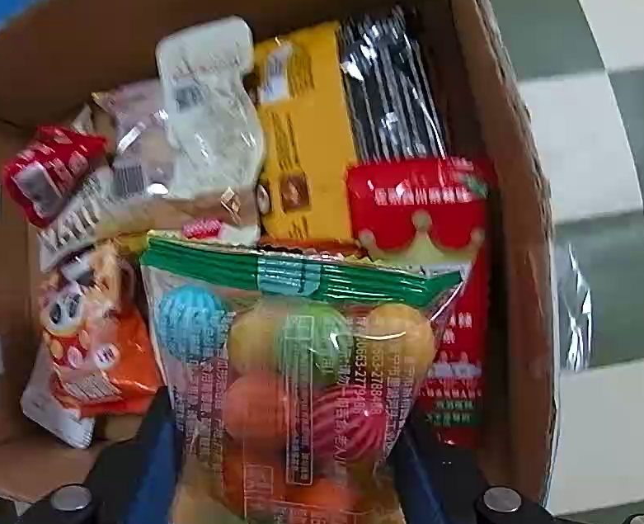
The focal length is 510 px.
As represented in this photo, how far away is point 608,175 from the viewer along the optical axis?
21.7cm

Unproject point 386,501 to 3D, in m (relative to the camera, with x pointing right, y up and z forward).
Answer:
(0.015, -0.052, 0.103)

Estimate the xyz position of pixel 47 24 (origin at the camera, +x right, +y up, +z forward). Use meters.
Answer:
(-0.142, 0.127, 0.220)

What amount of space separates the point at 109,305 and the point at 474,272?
0.542ft

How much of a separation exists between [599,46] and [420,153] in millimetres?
128

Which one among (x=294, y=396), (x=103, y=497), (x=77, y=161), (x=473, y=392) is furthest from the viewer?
(x=77, y=161)

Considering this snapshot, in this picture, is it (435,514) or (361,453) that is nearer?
(435,514)

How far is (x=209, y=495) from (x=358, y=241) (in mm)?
119

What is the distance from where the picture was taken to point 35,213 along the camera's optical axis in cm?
26.1

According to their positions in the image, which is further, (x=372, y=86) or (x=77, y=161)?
(x=77, y=161)

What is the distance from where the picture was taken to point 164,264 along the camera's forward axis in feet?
0.357

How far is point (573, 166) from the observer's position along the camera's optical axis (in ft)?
0.733

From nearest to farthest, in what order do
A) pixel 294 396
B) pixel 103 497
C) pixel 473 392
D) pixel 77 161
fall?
1. pixel 103 497
2. pixel 294 396
3. pixel 473 392
4. pixel 77 161

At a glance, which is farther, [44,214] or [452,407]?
[44,214]

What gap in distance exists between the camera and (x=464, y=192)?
18.7cm

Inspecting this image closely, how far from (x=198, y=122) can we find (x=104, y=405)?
0.505 feet

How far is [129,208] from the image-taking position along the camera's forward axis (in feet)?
0.789

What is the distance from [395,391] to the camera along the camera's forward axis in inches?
3.87

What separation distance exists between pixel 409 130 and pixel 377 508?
0.148 m

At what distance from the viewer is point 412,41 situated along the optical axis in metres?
0.206

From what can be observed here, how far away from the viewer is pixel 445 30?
213mm

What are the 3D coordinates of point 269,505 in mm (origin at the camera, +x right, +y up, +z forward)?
(-11, -54, 104)
